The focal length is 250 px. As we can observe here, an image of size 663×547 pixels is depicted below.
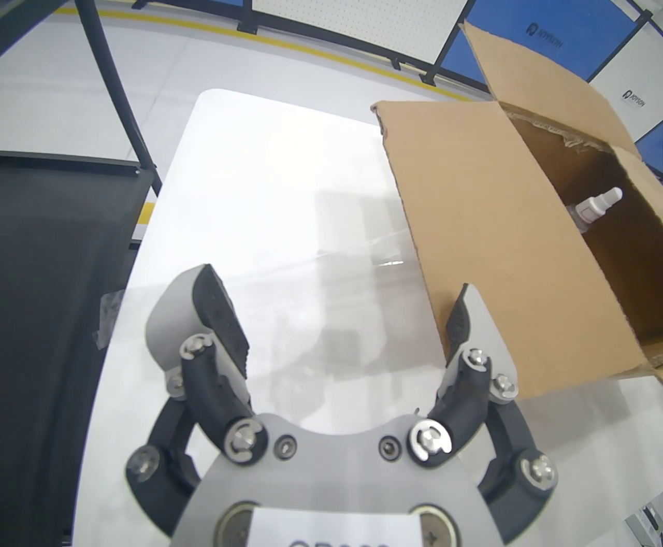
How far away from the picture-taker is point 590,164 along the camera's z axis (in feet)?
0.945

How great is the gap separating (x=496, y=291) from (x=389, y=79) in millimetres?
2278

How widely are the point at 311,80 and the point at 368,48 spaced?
0.670 meters

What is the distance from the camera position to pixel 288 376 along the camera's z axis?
8.68 inches

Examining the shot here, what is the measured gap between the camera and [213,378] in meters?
0.074

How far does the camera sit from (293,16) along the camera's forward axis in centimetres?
162.8

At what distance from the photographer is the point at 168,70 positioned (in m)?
1.269

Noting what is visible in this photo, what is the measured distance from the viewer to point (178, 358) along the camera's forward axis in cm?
8.3

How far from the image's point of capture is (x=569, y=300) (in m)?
0.139

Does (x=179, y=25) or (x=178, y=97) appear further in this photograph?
(x=179, y=25)

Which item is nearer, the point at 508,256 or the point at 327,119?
the point at 508,256

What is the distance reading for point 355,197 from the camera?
0.335m

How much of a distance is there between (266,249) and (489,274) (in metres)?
0.209

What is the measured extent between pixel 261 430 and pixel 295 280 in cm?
20.6

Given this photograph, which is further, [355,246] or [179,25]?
[179,25]

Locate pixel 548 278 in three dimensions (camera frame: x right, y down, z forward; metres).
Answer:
(0.127, 0.003, 0.143)

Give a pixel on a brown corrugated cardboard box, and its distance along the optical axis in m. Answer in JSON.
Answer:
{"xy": [492, 232], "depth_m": 0.153}

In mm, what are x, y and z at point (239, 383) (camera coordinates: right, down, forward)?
(-35, 39, 86)
